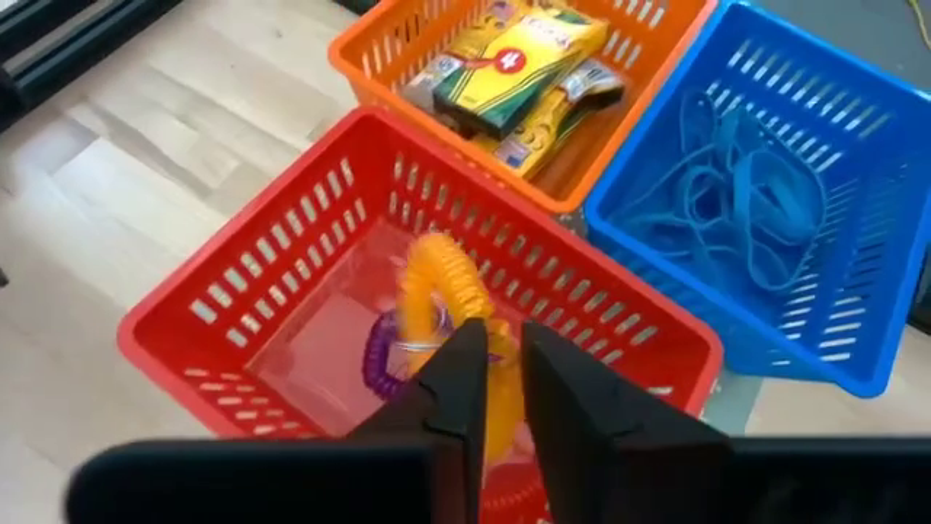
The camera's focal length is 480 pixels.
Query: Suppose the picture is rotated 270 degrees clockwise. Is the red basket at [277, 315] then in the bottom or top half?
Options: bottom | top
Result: bottom
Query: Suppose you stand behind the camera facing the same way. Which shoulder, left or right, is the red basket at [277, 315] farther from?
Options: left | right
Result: right
